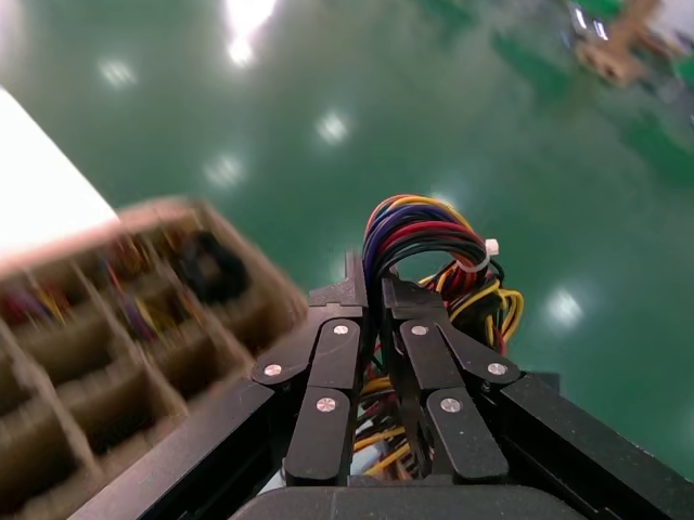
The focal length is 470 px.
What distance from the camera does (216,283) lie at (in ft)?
1.964

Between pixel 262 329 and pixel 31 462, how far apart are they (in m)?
0.283

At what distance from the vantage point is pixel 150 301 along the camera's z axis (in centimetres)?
55.9

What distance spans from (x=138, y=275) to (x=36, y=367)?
0.161 meters

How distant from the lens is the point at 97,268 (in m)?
0.567

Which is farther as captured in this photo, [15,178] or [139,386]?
[15,178]

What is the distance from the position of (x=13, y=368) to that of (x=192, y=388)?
0.196 m

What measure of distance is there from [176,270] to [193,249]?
1.64 inches

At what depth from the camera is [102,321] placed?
53.2cm

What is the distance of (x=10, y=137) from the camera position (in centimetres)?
97.3

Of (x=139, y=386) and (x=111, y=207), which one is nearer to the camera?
(x=139, y=386)

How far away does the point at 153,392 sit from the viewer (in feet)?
1.698

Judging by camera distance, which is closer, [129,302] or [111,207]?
[129,302]

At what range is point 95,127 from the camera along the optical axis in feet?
3.647

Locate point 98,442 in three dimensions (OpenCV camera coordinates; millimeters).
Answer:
(-277, 203, 515)

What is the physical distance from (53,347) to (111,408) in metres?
0.093

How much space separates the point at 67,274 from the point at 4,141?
62.3 centimetres

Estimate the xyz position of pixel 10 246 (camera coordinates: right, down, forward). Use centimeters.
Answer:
(-59.4, -2.4, 81.7)

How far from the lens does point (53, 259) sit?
20.90 inches

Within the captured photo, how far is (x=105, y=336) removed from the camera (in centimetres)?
55.0

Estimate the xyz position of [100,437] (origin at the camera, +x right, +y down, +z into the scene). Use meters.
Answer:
(-0.277, 0.199, 0.519)
